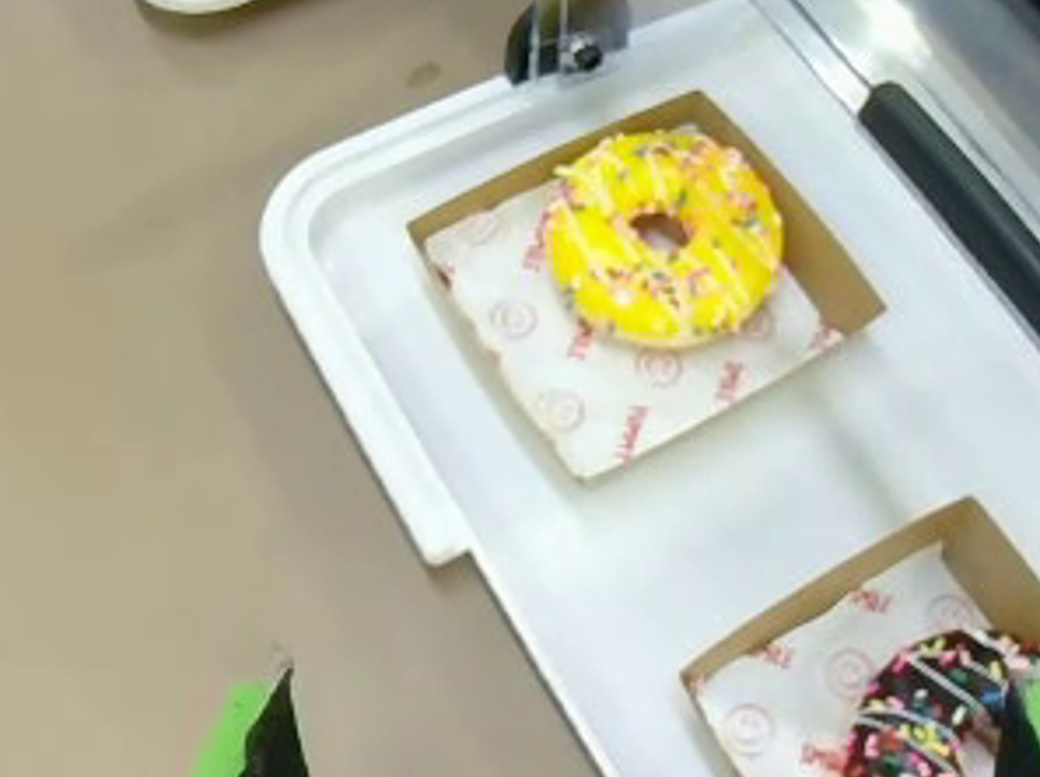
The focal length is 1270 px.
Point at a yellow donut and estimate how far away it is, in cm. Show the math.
Position in the image: (660, 295)
Endpoints: (548, 238), (782, 238)
Size in the image = 782 - 548 = 234 px
Physical size ~ 9.2 cm
Distance from the camera = focal length * physical size / size in the image = 1270 * 9.2 / 234 = 49.9 cm
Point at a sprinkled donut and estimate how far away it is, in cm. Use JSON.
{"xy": [940, 698], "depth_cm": 40.4}
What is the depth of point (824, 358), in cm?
50.7
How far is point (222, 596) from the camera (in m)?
0.45
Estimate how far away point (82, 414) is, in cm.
47.4
